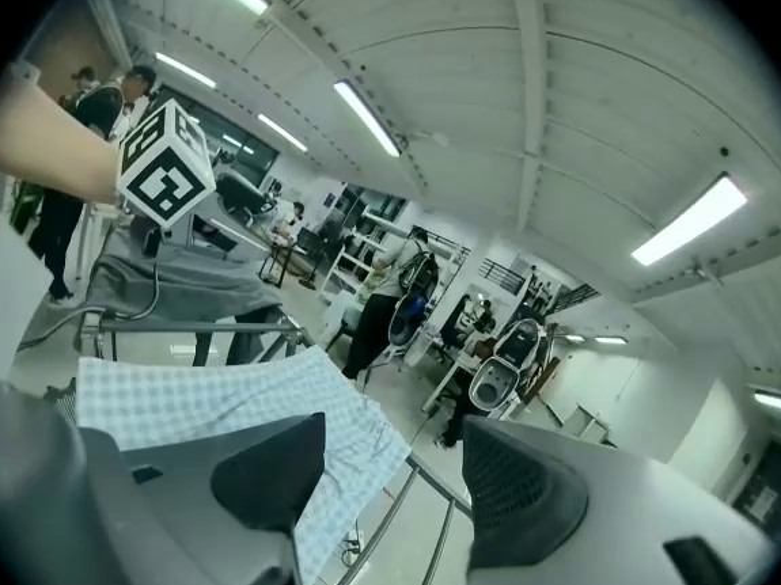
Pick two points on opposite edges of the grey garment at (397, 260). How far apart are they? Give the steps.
Real size: about 57.1 cm
Edge pixels: (379, 293), (410, 239)
Apparent size = sqrt((410 - 379)^2 + (293 - 239)^2) = 62 px
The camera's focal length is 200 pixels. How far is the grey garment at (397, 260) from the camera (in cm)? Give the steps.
Distance from the camera = focal length * real size / apparent size = 200 * 57.1 / 62 = 184.2 cm
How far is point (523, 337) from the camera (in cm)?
156.0
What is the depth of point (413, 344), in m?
3.460
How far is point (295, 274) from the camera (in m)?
4.441
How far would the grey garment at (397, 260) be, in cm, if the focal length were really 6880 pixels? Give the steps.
Distance from the camera = focal length * real size / apparent size = 6880 * 57.1 / 62 = 6336.3 cm
